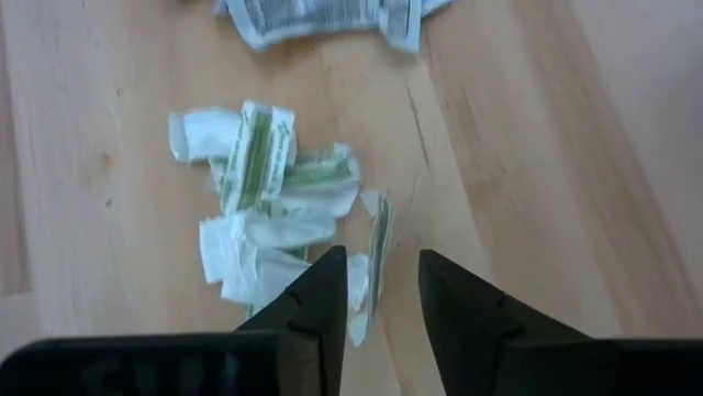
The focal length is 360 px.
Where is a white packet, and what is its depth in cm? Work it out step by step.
Location: (203, 130)
Edges: (202, 110), (207, 157)
Span in pixels = sqrt((207 - 202)^2 + (157 - 110)^2) = 47 px
True span: about 2.0 cm
Depth = focal length * true span / span in pixels = 360 * 2.0 / 47 = 15.3 cm
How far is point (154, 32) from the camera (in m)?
0.156
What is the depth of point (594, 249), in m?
0.143
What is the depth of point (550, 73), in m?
0.155
